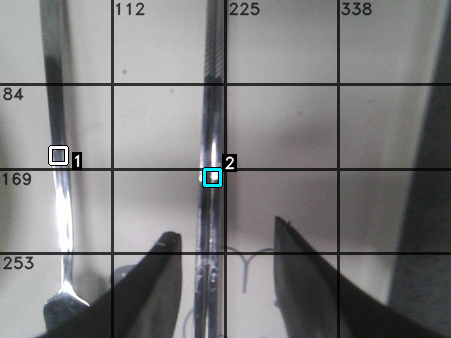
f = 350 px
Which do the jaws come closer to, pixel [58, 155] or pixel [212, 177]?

That would be pixel [212, 177].

